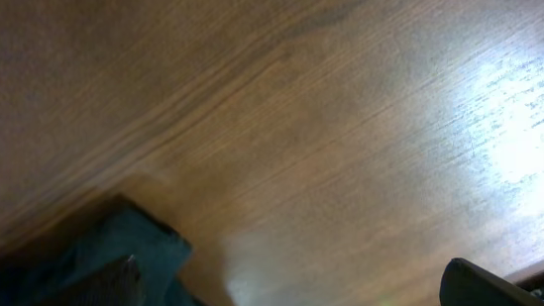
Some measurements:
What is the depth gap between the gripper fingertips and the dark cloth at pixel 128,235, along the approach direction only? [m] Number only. 0.156
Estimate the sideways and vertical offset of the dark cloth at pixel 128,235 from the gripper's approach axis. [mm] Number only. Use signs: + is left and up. (146, -111)
